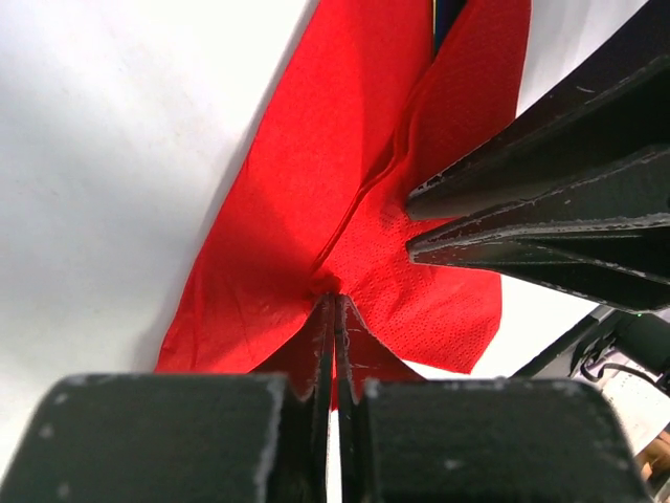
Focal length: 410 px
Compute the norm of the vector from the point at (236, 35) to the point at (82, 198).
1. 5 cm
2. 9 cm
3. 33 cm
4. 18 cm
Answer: 1
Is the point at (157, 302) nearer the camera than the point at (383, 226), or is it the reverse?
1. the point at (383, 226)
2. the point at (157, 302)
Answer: 2
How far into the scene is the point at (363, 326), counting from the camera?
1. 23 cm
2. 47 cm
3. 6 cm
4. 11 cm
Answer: 4
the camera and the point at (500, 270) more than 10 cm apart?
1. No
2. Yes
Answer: 2
